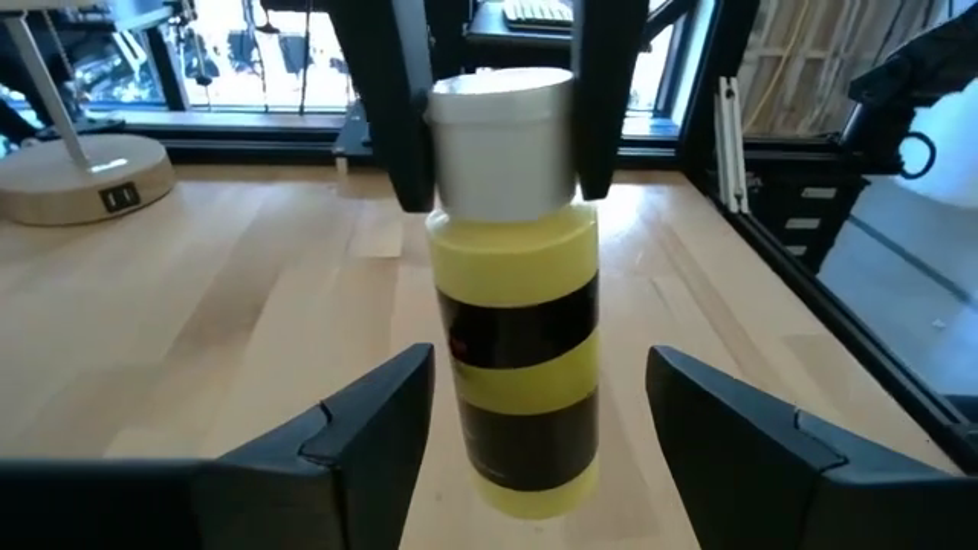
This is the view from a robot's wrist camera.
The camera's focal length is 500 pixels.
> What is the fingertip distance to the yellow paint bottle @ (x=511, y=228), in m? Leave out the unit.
0.040
